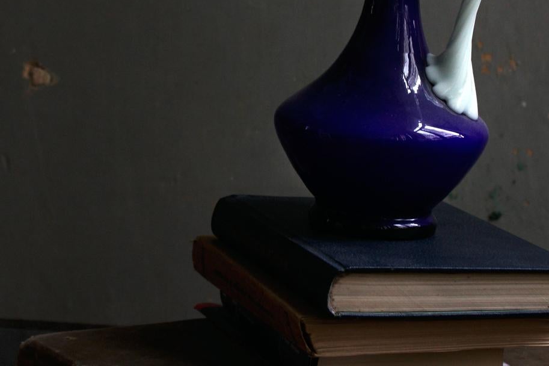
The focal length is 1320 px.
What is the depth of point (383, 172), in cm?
72.9
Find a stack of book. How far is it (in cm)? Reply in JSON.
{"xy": [380, 288], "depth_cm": 69.3}
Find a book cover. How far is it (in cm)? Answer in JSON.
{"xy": [343, 257], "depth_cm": 69.8}
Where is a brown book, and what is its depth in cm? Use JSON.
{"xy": [356, 329], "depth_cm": 69.7}
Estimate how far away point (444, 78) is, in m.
0.755
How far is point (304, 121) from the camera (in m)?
0.742
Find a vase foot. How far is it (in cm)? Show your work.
Pixel: (371, 224)
Endpoints: (309, 219), (435, 230)
Apparent size = √((435 − 309)² + (230 − 219)²) = 126 px
Actual size ≈ 7.2 cm
Depth = focal length × actual size ÷ apparent size = 1320 × 7.2 ÷ 126 = 75.4 cm
